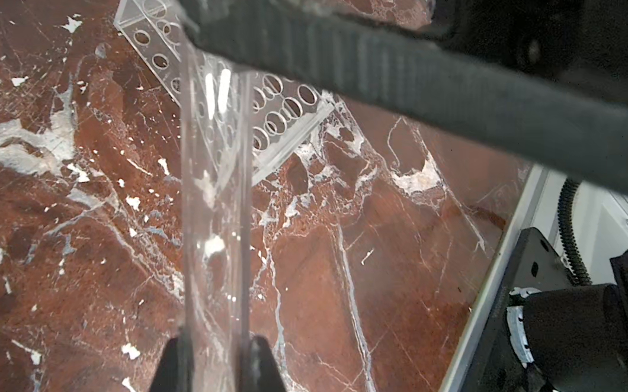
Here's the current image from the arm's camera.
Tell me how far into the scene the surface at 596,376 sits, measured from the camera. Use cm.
Roughly 31.4 cm.
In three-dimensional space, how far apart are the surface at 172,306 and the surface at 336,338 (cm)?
roughly 10.5 cm
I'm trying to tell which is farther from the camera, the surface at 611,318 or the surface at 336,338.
Looks like the surface at 611,318.
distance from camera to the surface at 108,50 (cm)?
The depth is 21.7 cm.
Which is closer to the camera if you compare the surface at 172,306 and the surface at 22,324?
The surface at 22,324, by the look of it.
